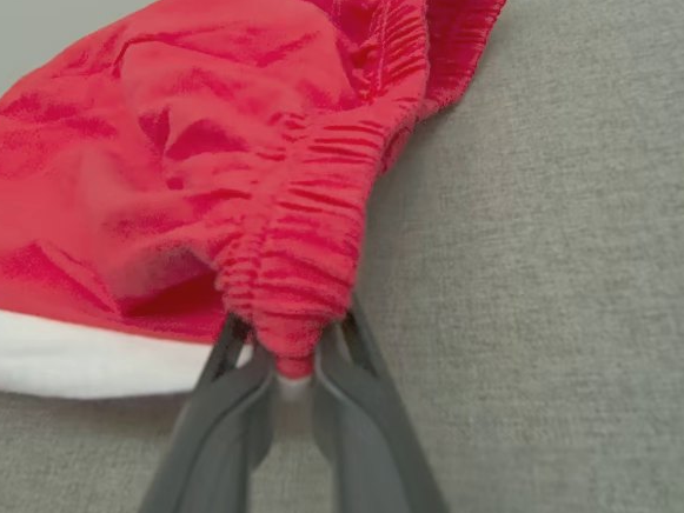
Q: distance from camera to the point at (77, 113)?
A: It's 22.6 centimetres away.
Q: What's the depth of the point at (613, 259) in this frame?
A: I'd estimate 13.9 centimetres.
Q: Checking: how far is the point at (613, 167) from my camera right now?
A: Its depth is about 15.7 centimetres.
